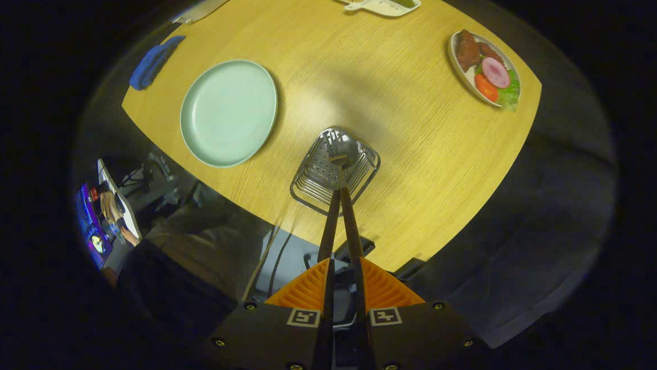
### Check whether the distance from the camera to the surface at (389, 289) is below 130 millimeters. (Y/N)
Y

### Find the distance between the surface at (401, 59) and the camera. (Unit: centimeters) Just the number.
22.0

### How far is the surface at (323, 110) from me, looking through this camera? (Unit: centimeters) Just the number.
26.8

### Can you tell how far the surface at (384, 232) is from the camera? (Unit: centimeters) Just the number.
34.6

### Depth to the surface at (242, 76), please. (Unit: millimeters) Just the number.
237

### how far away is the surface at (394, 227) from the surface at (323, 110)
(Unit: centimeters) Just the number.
27.6

